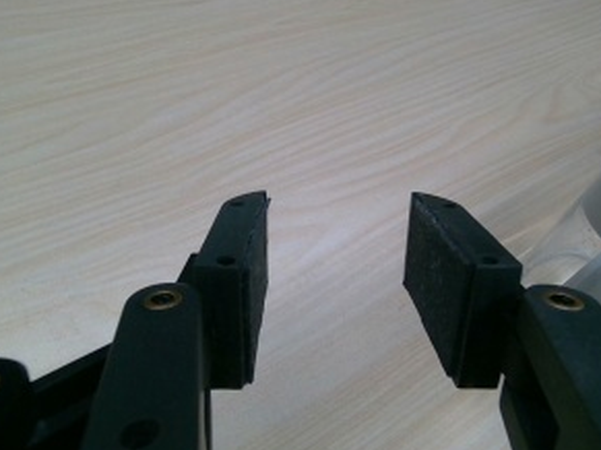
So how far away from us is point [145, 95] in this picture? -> That's 11.7 inches.
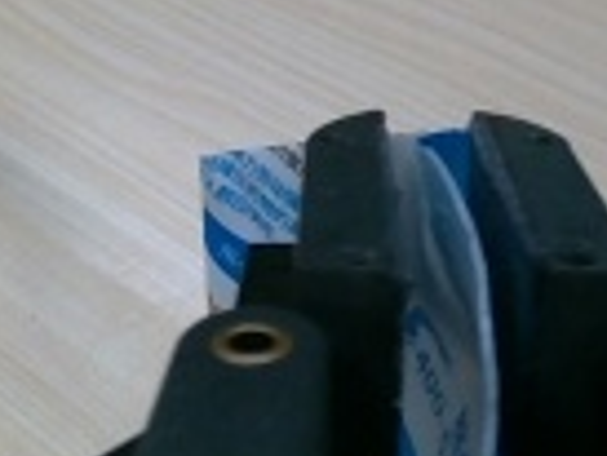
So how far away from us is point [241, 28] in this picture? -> That's 15.0 inches.
